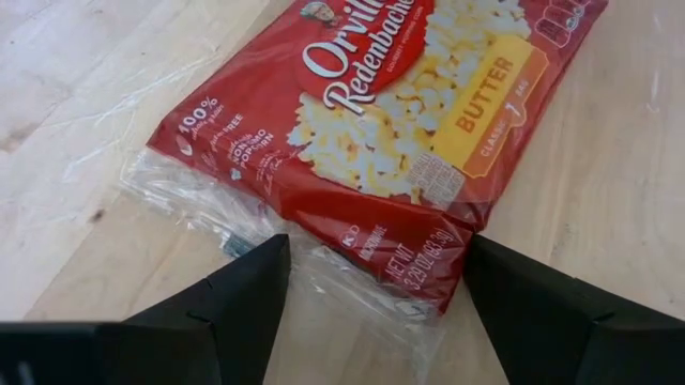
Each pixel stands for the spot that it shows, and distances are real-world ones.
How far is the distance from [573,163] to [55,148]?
0.600 feet

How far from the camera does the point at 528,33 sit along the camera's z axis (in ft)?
0.401

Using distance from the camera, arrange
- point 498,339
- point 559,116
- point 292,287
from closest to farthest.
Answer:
point 498,339, point 292,287, point 559,116

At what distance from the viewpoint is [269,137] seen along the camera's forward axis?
10.7 cm

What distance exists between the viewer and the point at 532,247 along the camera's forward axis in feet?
0.377

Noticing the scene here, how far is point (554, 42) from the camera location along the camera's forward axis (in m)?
0.123

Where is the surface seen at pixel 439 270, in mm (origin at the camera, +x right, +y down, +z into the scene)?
(27, 21, 98)

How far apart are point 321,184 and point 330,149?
0.47 inches

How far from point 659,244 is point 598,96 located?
5.9 cm

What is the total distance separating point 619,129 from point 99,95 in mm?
194

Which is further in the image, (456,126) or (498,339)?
(456,126)

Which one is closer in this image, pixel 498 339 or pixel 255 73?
pixel 498 339

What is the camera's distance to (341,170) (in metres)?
0.104

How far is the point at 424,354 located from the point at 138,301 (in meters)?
0.087

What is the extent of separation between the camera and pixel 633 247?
115 mm

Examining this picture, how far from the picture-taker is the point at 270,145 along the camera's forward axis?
105 mm

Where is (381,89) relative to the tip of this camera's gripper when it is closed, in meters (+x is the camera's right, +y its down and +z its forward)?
(0.002, -0.054, 0.003)

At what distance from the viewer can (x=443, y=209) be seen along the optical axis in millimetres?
101

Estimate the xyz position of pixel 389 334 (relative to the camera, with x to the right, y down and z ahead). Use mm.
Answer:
(13, 41, 103)

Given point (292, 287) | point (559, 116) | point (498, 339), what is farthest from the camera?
point (559, 116)

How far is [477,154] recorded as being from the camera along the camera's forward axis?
108 mm

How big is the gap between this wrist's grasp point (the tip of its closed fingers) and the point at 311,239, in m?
0.022

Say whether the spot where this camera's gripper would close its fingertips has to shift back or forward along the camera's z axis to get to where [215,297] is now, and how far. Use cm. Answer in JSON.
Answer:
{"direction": "back", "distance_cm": 4.2}

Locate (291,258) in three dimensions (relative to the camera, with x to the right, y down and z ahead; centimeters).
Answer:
(-1.7, 2.0, 10.9)

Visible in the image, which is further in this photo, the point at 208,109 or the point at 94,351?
the point at 208,109

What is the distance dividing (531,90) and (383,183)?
62 millimetres

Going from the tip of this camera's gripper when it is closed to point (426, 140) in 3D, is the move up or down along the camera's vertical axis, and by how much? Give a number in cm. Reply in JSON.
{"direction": "up", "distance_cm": 3.6}
